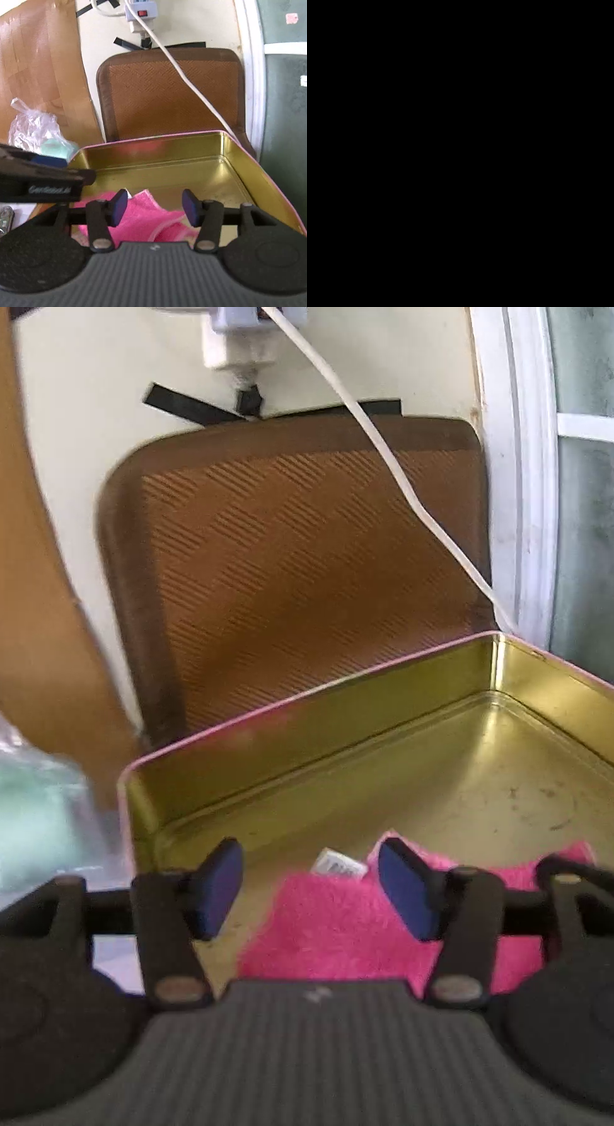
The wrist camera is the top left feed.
Would you say the surface at (190, 125) is behind the surface at (192, 138), depth-wise, from the camera's view?

Yes.

Quick one: the surface at (287, 200) nearer the lens than the surface at (270, 41)?

Yes.

How far does the wall power strip @ (141, 11) lie from the point of view of this shot?

0.264m.

Given 0.1m, is the surface at (45, 220) nearer the camera than that?

Yes.

The surface at (7, 130) vs the surface at (291, 179): is the first one farther from the camera?

Yes.

